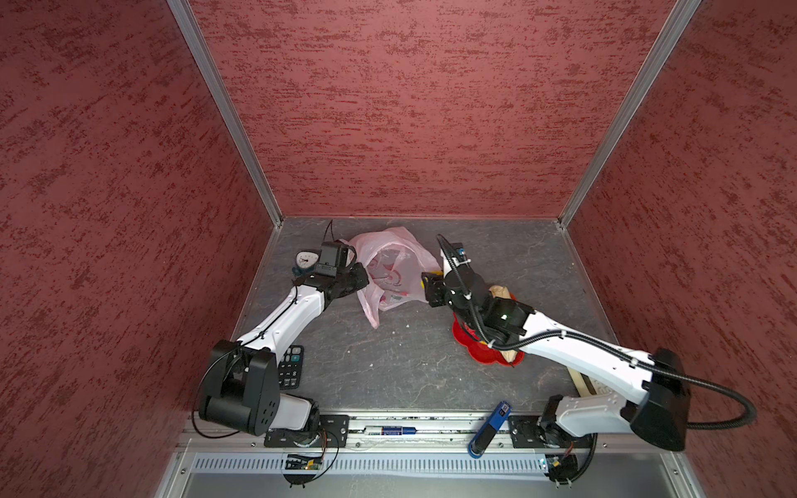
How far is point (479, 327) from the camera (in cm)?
53.9
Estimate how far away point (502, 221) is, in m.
1.25
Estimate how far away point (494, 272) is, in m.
1.08
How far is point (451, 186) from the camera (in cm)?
113.9
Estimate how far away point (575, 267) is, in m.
1.13
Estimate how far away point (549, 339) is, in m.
0.49
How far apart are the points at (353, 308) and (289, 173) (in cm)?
55.6
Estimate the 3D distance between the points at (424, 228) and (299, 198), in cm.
51.3
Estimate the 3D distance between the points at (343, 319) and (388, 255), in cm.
28.3
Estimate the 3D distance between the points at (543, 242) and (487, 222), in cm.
23.0
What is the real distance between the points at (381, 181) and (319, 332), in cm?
57.3
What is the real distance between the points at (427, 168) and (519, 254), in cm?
47.3
